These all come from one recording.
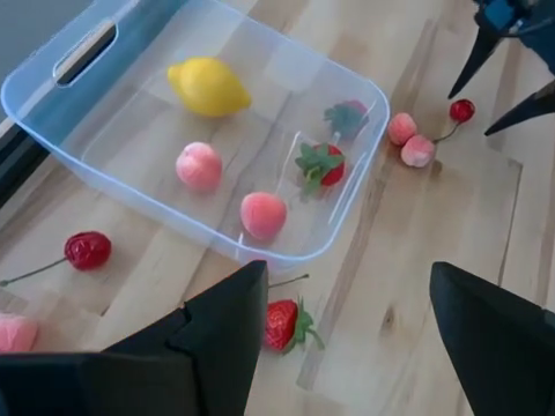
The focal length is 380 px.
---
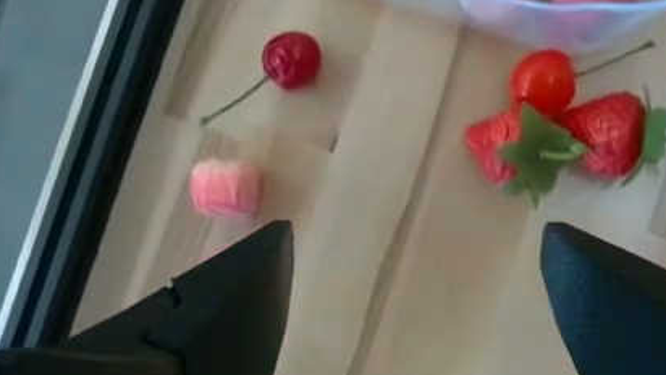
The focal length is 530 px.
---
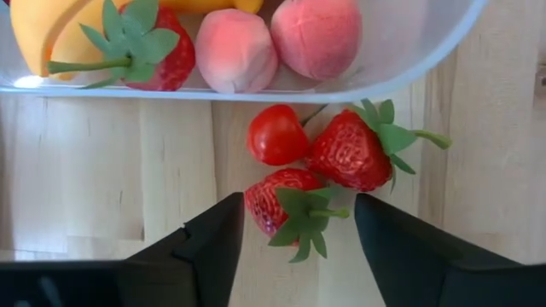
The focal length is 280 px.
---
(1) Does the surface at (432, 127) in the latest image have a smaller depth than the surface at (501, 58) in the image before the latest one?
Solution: Yep
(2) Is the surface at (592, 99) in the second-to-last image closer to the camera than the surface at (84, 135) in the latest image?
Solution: Nope
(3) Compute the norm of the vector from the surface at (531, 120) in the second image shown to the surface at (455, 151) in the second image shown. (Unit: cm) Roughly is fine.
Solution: ~4 cm
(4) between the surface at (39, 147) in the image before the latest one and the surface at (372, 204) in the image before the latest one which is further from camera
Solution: The surface at (39, 147) in the image before the latest one
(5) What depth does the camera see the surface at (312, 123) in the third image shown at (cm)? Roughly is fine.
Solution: ~13 cm
